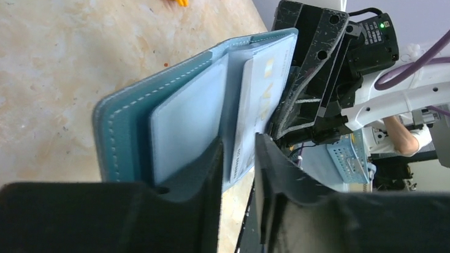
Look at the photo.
Question: How far should I advance the hand so its fingertips are level with the white credit card @ x=265, y=69 in cm? No need to be exact. Tell me briefly.
Answer: Roughly 3 centimeters.

Question: Fingertips: closer than 10 centimeters to the card holder @ x=123, y=110?
Answer: Yes

Question: Relative to my gripper, is the white credit card @ x=265, y=69 on the left or the right? Tell me briefly.
Answer: Should be right.

